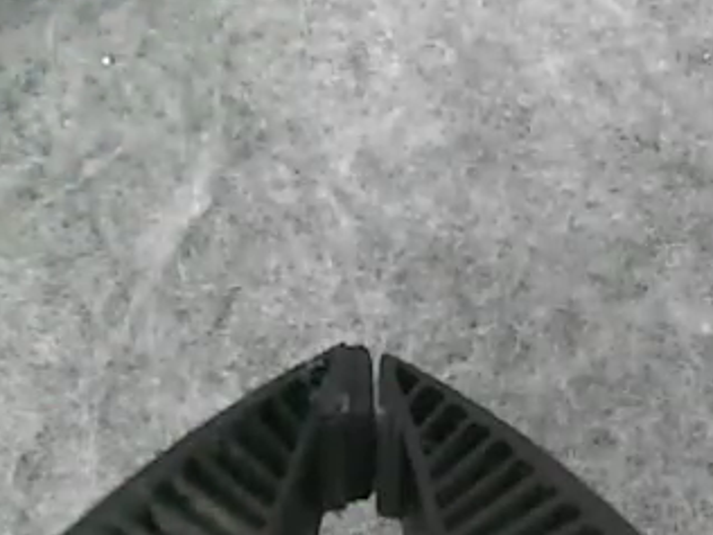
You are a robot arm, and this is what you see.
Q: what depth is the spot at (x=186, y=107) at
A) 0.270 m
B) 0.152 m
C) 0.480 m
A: B
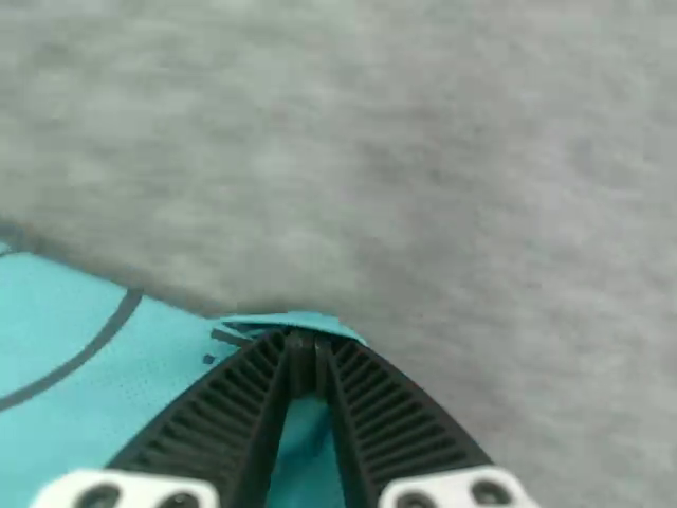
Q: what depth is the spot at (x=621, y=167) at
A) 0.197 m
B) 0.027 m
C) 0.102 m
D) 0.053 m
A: A
